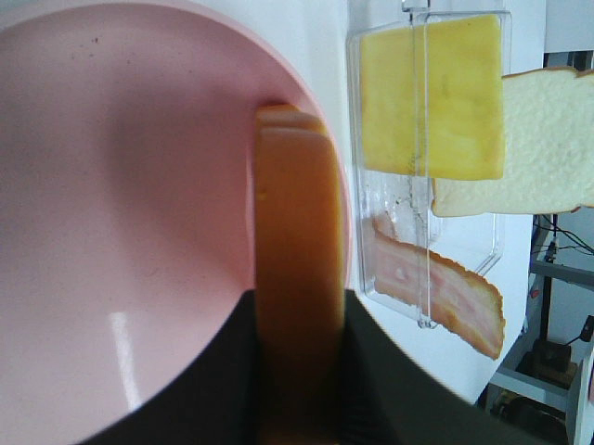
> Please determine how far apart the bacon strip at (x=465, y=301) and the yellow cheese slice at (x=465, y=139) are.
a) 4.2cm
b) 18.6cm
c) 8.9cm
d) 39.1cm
c
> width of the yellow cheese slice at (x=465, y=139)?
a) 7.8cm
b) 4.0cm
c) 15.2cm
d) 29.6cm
a
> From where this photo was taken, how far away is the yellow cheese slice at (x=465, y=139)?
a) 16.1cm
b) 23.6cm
b
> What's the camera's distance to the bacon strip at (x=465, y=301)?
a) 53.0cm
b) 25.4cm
b
